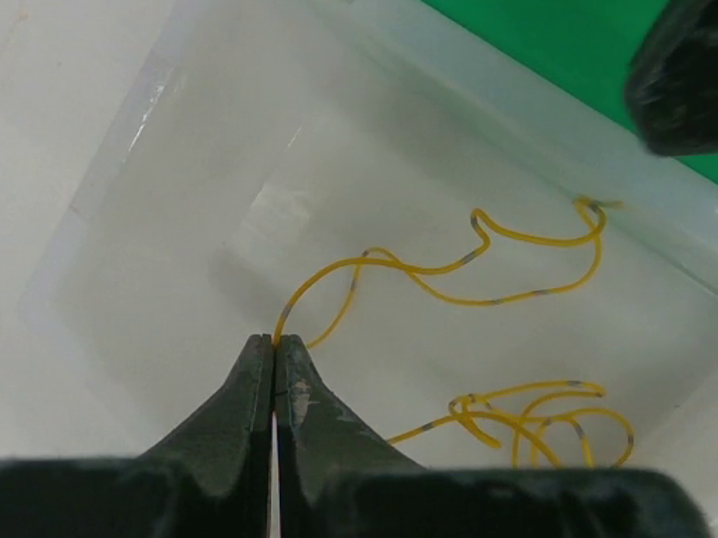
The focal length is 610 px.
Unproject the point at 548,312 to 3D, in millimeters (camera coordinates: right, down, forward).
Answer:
(56, 13, 190)

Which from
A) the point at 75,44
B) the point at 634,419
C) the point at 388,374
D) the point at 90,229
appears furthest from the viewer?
the point at 75,44

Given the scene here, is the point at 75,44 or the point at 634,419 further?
the point at 75,44

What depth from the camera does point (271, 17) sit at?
0.476 ft

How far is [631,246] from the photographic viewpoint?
7.17 inches

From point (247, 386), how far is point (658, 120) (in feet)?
0.238

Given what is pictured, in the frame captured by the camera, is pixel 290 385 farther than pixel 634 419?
No

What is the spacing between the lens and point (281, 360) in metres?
0.122

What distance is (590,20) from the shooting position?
109 millimetres

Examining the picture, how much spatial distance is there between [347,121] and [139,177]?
0.079 metres

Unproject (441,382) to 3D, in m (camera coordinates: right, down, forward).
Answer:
(0.026, 0.037, 0.201)

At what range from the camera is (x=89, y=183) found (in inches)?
5.73

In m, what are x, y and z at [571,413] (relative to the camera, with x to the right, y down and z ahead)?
(0.063, 0.043, 0.190)

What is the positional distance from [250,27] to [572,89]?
0.250ft

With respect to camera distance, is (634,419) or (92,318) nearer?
(92,318)

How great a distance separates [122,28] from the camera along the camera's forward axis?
22.8 cm

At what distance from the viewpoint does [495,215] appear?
0.630ft

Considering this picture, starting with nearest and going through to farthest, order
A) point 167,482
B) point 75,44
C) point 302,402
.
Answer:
point 167,482
point 302,402
point 75,44

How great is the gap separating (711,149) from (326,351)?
0.487 feet

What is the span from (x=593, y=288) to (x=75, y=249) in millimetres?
146

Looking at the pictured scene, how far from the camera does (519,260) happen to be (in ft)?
0.628

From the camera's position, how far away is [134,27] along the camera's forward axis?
22.6cm

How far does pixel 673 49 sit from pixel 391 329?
14.2cm
